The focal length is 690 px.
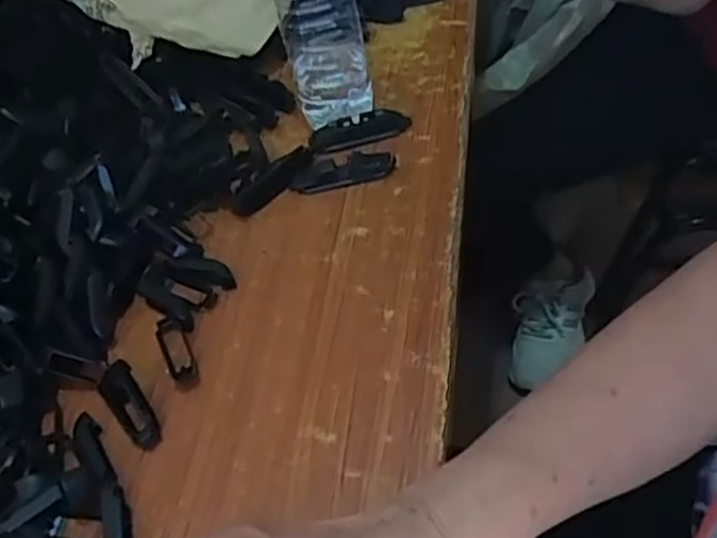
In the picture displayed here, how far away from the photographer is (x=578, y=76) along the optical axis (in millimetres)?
701

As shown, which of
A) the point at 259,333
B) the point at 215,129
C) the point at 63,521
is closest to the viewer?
the point at 63,521

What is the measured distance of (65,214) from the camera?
0.486 meters

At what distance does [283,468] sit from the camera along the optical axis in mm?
400

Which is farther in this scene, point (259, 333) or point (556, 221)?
point (556, 221)

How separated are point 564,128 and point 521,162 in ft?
0.203

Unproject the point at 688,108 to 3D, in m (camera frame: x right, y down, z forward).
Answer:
(0.347, -0.168, 0.723)

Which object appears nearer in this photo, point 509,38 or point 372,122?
point 372,122

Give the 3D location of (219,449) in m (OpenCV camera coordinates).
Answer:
(-0.084, 0.109, 0.416)

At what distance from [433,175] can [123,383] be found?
0.868 ft

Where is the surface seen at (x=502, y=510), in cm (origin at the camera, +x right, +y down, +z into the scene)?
(5.7, 9.5, 27.2)

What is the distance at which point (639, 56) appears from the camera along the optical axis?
66.8 centimetres

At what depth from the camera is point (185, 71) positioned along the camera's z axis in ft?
2.039

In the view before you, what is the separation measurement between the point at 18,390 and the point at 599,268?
92.7 cm

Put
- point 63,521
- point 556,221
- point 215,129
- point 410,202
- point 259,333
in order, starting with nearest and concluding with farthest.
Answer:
1. point 63,521
2. point 259,333
3. point 410,202
4. point 215,129
5. point 556,221

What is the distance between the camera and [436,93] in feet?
1.924

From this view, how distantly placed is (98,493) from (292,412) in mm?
118

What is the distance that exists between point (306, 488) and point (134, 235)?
0.740ft

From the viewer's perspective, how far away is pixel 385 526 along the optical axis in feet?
0.884

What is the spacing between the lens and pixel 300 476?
395 millimetres

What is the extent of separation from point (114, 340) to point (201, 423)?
0.316 ft

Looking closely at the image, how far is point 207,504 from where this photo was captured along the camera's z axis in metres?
0.395
